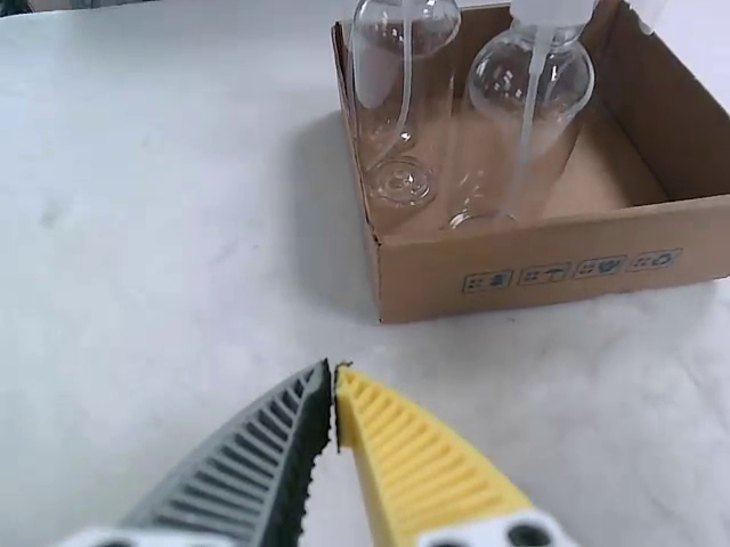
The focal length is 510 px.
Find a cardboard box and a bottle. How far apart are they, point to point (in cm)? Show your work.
Cardboard box: at (634, 219), depth ≈ 18.0 cm
Bottle: at (530, 80), depth ≈ 16.2 cm
Offset across the image ≈ 5.9 cm
Depth offset = 18.0 - 16.2 = 1.8 cm
Straight-line distance = √(offset across the image² + depth offset²) = √(5.9² + 1.8²) = 6.2 cm
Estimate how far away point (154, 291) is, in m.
0.237
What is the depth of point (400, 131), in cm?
22.9
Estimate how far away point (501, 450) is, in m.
0.189
